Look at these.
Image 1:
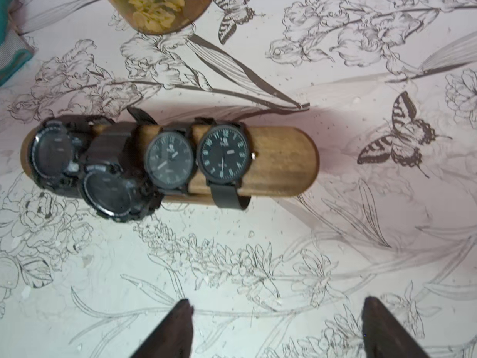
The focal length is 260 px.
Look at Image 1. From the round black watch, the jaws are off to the right as seen in the photo.
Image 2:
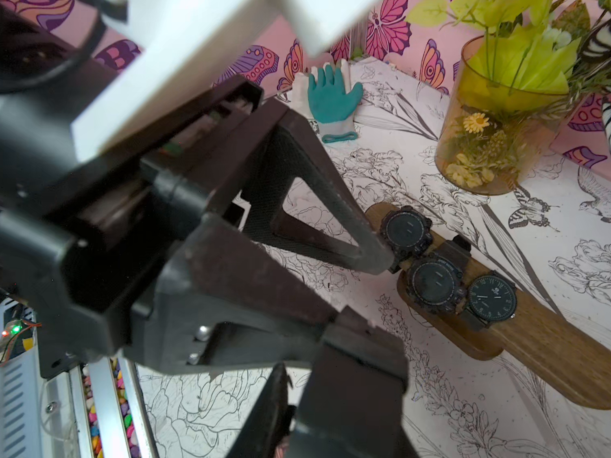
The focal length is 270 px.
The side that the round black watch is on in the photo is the right.
